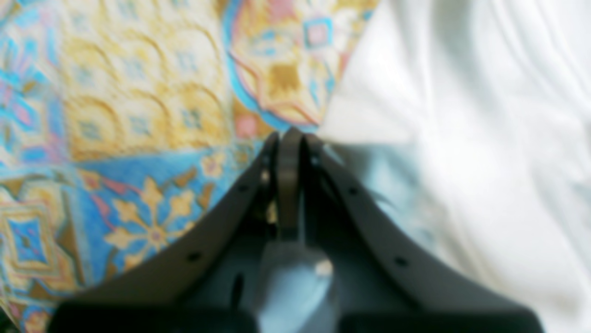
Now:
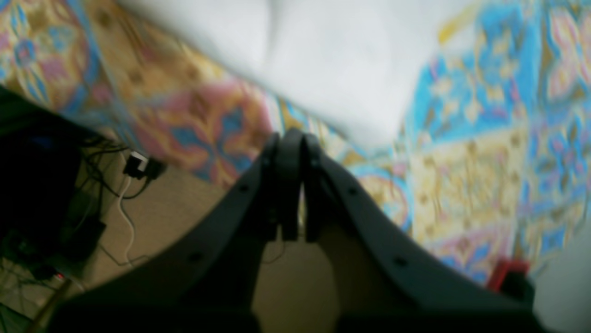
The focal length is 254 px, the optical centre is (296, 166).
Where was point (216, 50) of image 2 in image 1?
out of view
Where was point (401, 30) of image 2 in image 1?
out of view
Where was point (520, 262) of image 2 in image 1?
out of view
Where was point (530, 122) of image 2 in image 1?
out of view
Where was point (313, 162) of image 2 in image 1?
on the gripper
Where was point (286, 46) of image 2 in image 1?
out of view
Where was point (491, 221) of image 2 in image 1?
out of view
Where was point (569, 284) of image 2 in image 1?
out of view
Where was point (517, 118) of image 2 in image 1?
out of view
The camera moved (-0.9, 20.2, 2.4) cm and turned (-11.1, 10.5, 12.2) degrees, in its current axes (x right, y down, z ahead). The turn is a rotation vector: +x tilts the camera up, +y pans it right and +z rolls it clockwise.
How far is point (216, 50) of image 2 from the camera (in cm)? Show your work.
In image 1: out of view, so can't triangulate
Estimated depth ≈ 14.4 cm
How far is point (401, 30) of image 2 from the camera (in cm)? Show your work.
In image 1: out of view, so can't triangulate
Estimated depth ≈ 15.0 cm
